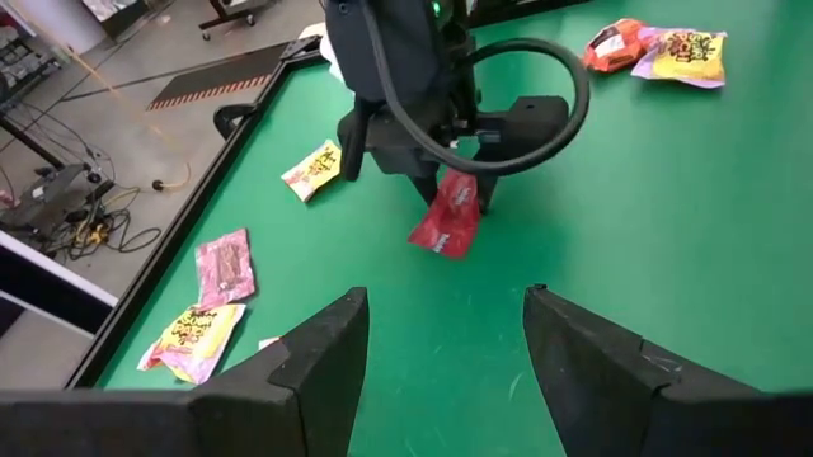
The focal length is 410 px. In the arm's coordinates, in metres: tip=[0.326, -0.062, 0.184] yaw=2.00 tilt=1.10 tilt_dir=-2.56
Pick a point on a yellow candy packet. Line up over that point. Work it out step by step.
Yellow candy packet: pixel (318, 169)
Going straight down, the gripper lands: below the picture
Error right in the picture ≈ -0.179 m
Error up in the picture ≈ 0.324 m
Picture right, in the arm's axes = (cos(yaw), sin(yaw)) = (cos(2.00), sin(2.00)) = (-0.416, 0.909)
Picture up, in the arm's axes = (-sin(yaw), cos(yaw)) = (-0.909, -0.416)
Move = error right × picture right + error up × picture up = -0.179 × (-0.416, 0.909) + 0.324 × (-0.909, -0.416) = (-0.220, -0.297) m
Target = tip + move = (0.326, -0.062) + (-0.220, -0.297) = (0.106, -0.359) m
Distance to move = √((-0.220)² + (-0.297)²) = 0.370 m
Lined up before moving (within 0.02 m)? 0.370 ≥ 0.02, so no
